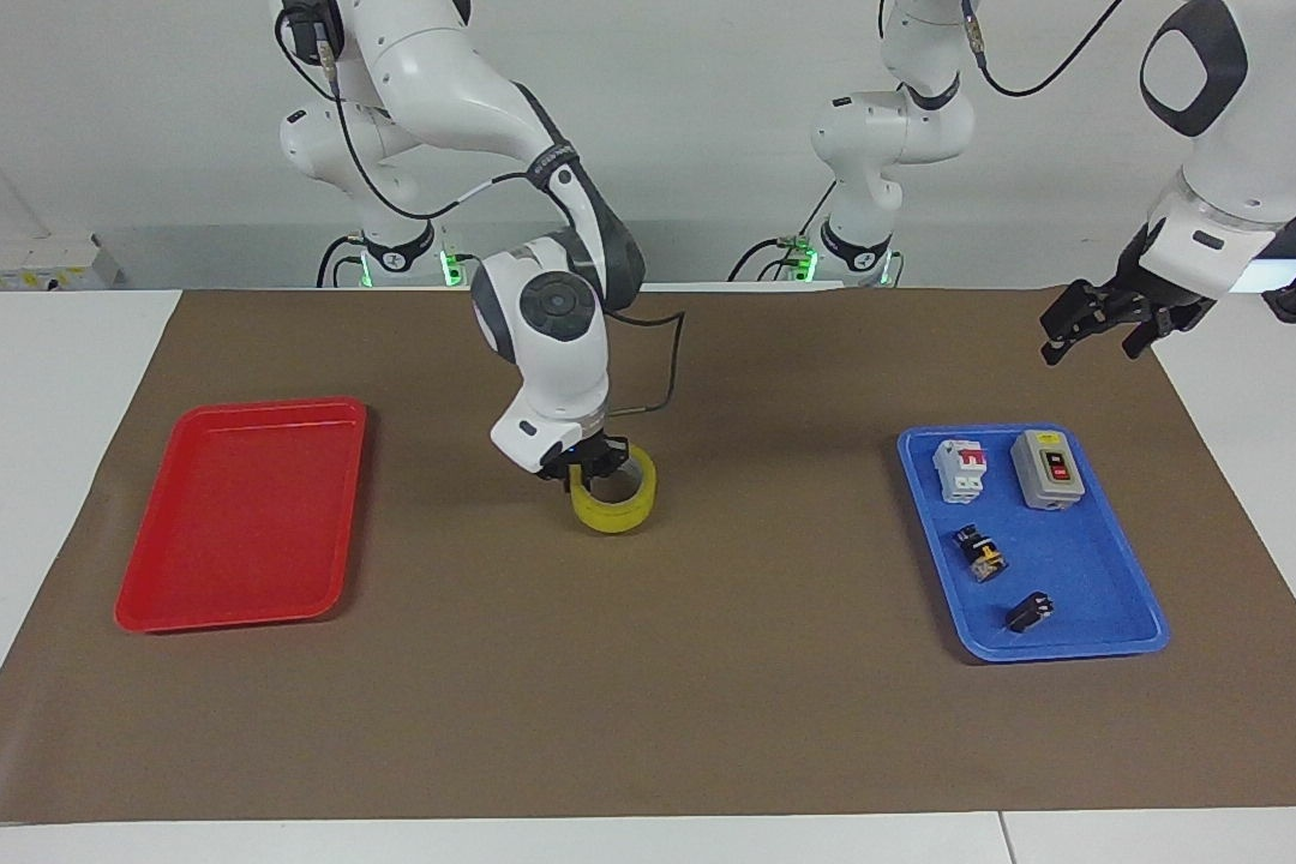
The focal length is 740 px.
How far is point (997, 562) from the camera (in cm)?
92.6
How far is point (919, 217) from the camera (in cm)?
193.2
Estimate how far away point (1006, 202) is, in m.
1.90
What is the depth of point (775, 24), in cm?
151.4
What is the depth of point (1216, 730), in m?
0.85
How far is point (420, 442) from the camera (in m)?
1.06
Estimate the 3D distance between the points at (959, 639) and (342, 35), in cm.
97.6
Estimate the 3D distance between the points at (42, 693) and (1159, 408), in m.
1.54
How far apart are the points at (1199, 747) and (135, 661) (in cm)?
123.0
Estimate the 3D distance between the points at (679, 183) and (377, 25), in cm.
119.6
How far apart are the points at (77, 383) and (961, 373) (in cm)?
134.5
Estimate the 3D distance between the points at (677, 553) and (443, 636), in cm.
30.9
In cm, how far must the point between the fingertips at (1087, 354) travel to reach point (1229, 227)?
21.0
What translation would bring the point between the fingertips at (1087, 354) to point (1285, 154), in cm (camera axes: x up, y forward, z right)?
11.4, -24.4, -1.2
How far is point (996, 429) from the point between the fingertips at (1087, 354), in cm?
31.0
